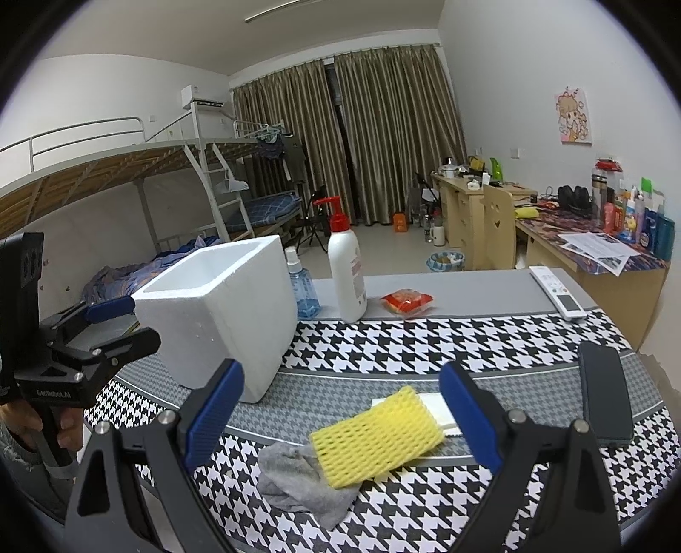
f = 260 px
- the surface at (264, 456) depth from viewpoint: 17.9 cm.
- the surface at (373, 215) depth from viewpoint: 375.1 cm.
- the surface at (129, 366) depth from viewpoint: 39.0 cm.
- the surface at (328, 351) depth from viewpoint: 36.9 cm.
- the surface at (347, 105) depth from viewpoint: 301.5 cm.
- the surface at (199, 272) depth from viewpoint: 38.9 cm.
